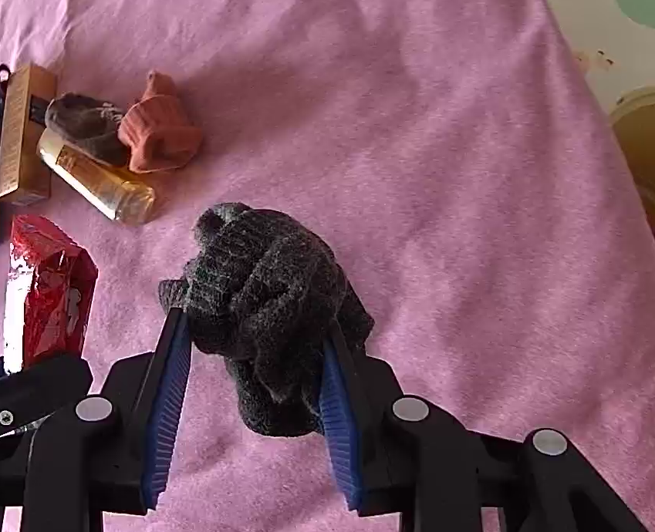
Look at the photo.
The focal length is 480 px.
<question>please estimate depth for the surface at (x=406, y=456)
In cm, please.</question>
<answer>7.6 centimetres</answer>
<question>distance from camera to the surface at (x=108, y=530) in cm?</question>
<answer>28.7 centimetres</answer>
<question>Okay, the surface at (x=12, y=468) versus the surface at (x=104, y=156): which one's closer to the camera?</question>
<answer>The surface at (x=12, y=468)</answer>
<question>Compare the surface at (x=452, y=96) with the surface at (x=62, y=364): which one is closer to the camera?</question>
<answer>The surface at (x=62, y=364)</answer>
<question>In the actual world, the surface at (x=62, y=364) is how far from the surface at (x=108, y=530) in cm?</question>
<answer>22.7 centimetres</answer>
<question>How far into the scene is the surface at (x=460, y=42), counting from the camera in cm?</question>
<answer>26.3 centimetres</answer>
